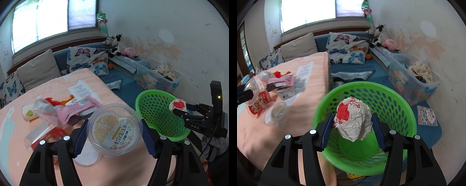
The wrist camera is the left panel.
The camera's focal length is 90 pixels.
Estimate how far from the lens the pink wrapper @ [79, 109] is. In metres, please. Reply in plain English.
The camera sees the pink wrapper @ [79, 109] at a depth of 0.214 metres.
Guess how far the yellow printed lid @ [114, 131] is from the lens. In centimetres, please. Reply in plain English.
The yellow printed lid @ [114, 131] sits 10.7 centimetres from the camera.
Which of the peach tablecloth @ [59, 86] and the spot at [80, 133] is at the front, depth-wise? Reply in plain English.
Of the spot at [80, 133] and the peach tablecloth @ [59, 86], the one nearer the lens is the spot at [80, 133].
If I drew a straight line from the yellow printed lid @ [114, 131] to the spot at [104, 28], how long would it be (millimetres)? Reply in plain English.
The distance separating the yellow printed lid @ [114, 131] and the spot at [104, 28] is roughly 1723 millimetres.
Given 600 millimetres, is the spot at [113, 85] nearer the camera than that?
no
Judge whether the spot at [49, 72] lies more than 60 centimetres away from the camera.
yes
